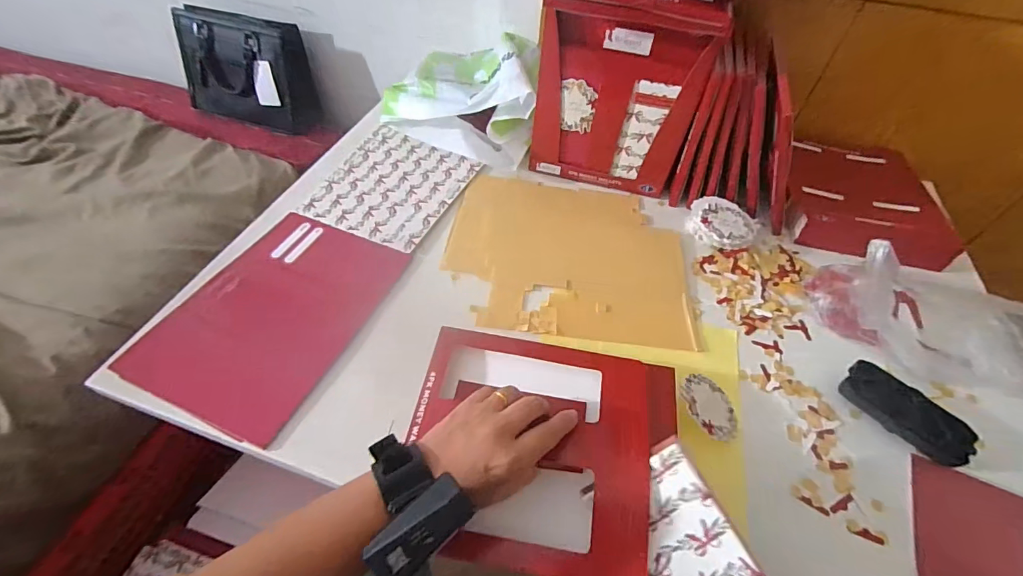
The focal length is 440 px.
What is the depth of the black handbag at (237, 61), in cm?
91.6
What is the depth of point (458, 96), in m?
0.638
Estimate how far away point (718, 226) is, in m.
0.572
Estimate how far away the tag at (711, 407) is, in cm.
43.1
